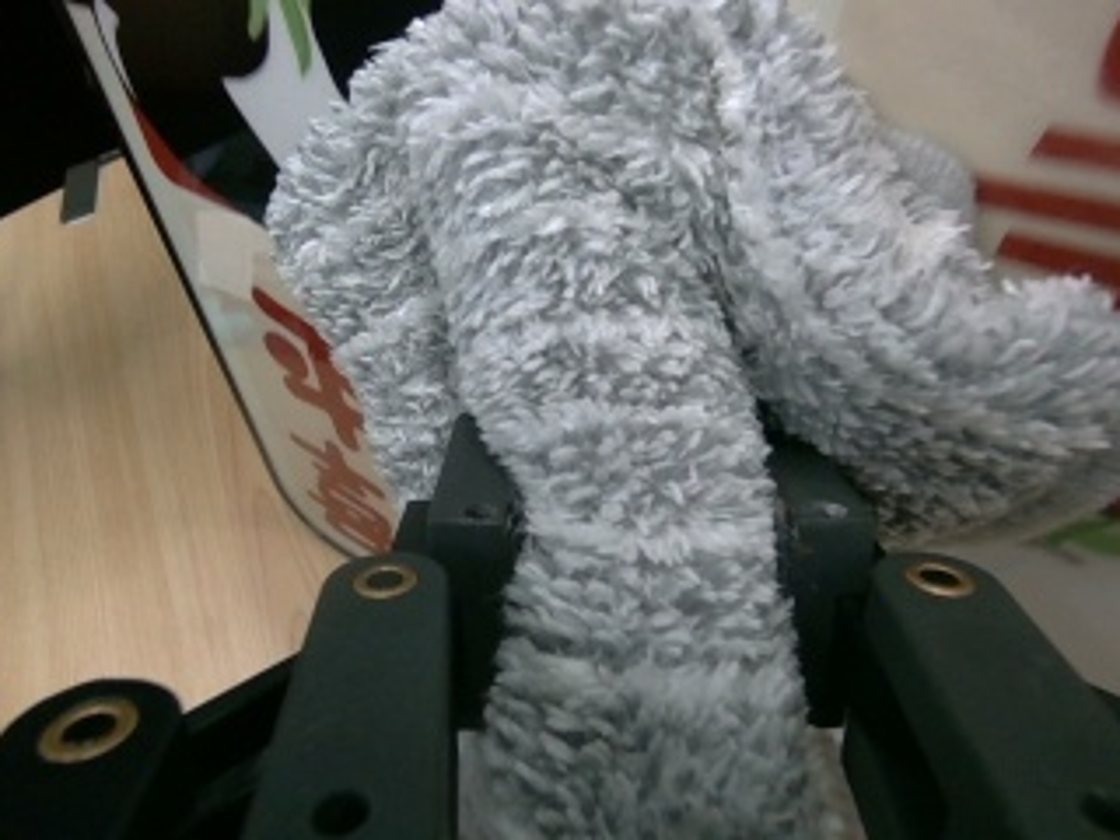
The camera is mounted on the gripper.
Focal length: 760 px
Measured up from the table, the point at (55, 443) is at 0.000m.
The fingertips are 0.159m off the table.
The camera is 0.262m above the table.
